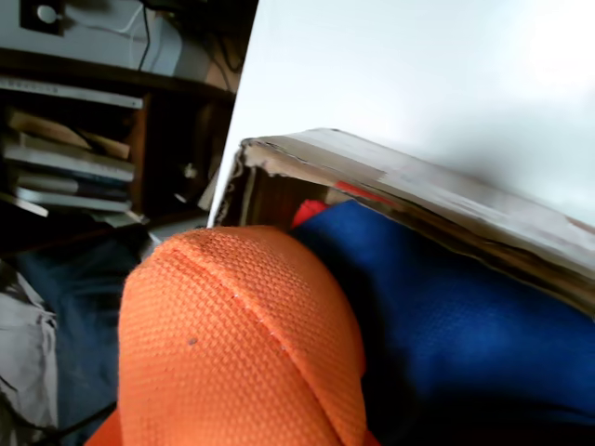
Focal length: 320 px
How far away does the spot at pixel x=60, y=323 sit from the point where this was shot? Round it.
21 inches
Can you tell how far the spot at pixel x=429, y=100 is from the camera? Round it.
6 inches
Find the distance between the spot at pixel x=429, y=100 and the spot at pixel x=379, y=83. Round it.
1 inch
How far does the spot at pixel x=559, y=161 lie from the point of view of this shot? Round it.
5 inches
